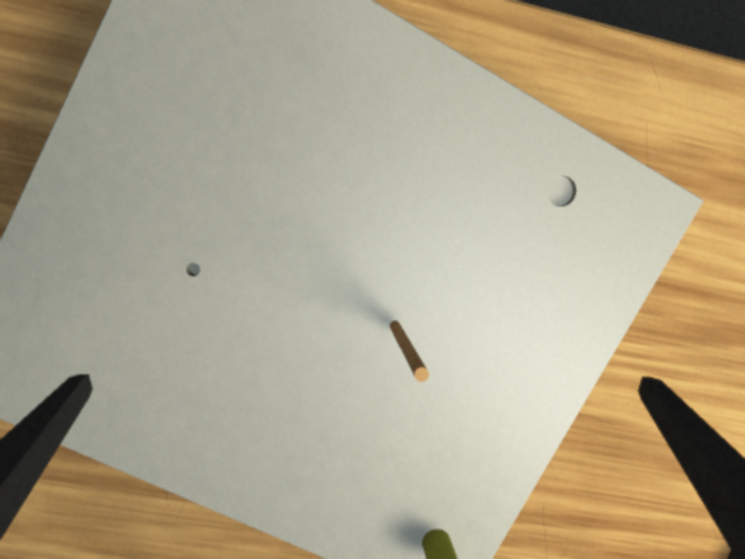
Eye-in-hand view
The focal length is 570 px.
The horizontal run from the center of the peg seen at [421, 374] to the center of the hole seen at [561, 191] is 3 inches.
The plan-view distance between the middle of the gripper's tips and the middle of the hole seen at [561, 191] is 3 inches.
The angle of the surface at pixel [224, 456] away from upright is 90°.
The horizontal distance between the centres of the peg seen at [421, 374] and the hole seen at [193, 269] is 3 inches.
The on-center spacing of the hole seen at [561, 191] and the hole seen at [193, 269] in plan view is 5 inches.
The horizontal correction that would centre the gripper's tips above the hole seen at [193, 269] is 2 inches.
